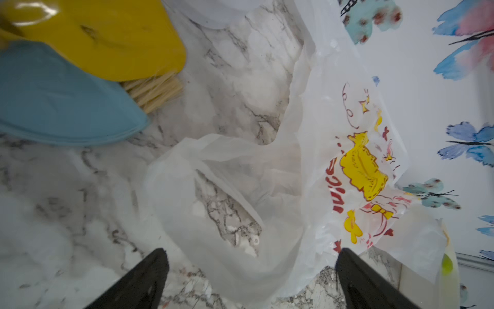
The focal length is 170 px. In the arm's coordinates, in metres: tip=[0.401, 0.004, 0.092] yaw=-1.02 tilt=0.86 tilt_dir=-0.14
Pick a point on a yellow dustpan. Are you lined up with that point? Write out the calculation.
Yellow dustpan: pixel (107, 34)
Where the gripper would land if lowered vertically: (200, 229)
Error right in the image ≈ -0.074 m
Error up in the image ≈ 0.129 m
Image right, in the arm's axes = (cos(yaw), sin(yaw)) = (cos(-1.02), sin(-1.02)) = (0.523, -0.852)
Image up, in the arm's axes = (-sin(yaw), cos(yaw)) = (0.852, 0.523)
Move = error right * image right + error up * image up = -0.074 * (0.523, -0.852) + 0.129 * (0.852, 0.523) = (0.071, 0.131) m
New position = tip + move = (0.401, 0.004) + (0.071, 0.131) = (0.472, 0.135) m
Distance to move = sqrt(0.071^2 + 0.131^2) = 0.149 m
Lined up (within 0.02 m)? 0.149 >= 0.02, so no
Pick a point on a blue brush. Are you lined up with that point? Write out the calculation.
Blue brush: pixel (53, 101)
Where the gripper would land if lowered vertically: (200, 229)
Error right in the image ≈ -0.097 m
Error up in the image ≈ 0.084 m
Image right, in the arm's axes = (cos(yaw), sin(yaw)) = (cos(-1.02), sin(-1.02)) = (0.523, -0.852)
Image up, in the arm's axes = (-sin(yaw), cos(yaw)) = (0.852, 0.523)
Move = error right * image right + error up * image up = -0.097 * (0.523, -0.852) + 0.084 * (0.852, 0.523) = (0.021, 0.127) m
New position = tip + move = (0.401, 0.004) + (0.021, 0.127) = (0.422, 0.131) m
Distance to move = sqrt(0.021^2 + 0.127^2) = 0.129 m
Lined up (within 0.02 m)? 0.129 >= 0.02, so no
